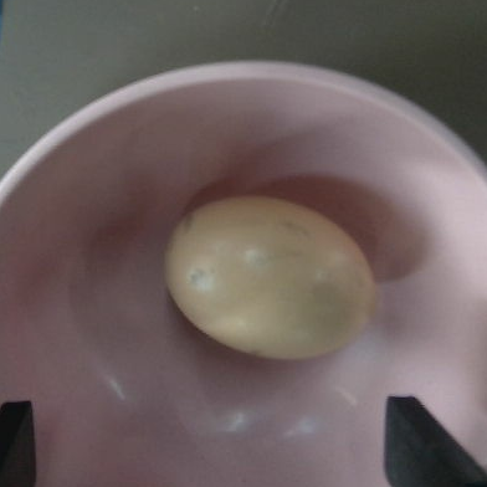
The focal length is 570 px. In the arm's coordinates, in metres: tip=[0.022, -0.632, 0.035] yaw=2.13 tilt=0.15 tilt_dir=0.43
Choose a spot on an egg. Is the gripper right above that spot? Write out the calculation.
Egg: pixel (268, 277)
Going straight down, the gripper lands at: (200, 370)
Offset right in the picture ≈ 0.015 m
Offset up in the picture ≈ 0.043 m
Picture right, in the arm's axes = (cos(yaw), sin(yaw)) = (cos(2.13), sin(2.13)) = (-0.531, 0.848)
Picture up, in the arm's axes = (-sin(yaw), cos(yaw)) = (-0.848, -0.531)
Move = offset right · picture right + offset up · picture up = 0.015 · (-0.531, 0.848) + 0.043 · (-0.848, -0.531) = (-0.044, -0.010) m
Goal = tip + move = (0.022, -0.632) + (-0.044, -0.010) = (-0.022, -0.642) m
Distance to move = √((-0.044)² + (-0.010)²) = 0.045 m
Lined up (within 0.02 m)? 0.045 ≥ 0.02, so no
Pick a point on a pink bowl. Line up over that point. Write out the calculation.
Pink bowl: pixel (63, 322)
Going straight down, the gripper lands at: (200, 370)
Offset right in the picture ≈ -0.041 m
Offset up in the picture ≈ 0.021 m
Picture right, in the arm's axes = (cos(yaw), sin(yaw)) = (cos(2.13), sin(2.13)) = (-0.531, 0.848)
Picture up, in the arm's axes = (-sin(yaw), cos(yaw)) = (-0.848, -0.531)
Move = offset right · picture right + offset up · picture up = -0.041 · (-0.531, 0.848) + 0.021 · (-0.848, -0.531) = (0.004, -0.046) m
Goal = tip + move = (0.022, -0.632) + (0.004, -0.046) = (0.026, -0.678) m
Distance to move = √(0.004² + (-0.046)²) = 0.046 m
Lined up before the move (within 0.02 m)? 0.046 ≥ 0.02, so no
